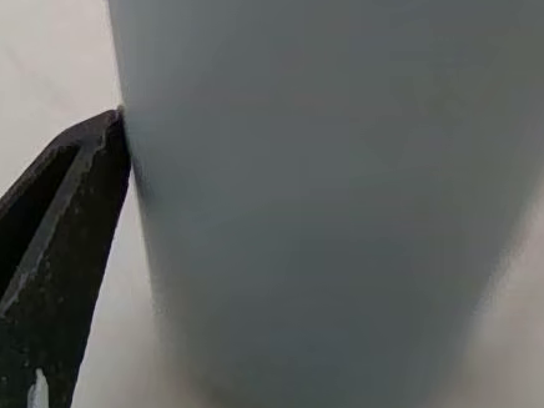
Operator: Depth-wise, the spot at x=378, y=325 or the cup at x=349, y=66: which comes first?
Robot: the cup at x=349, y=66
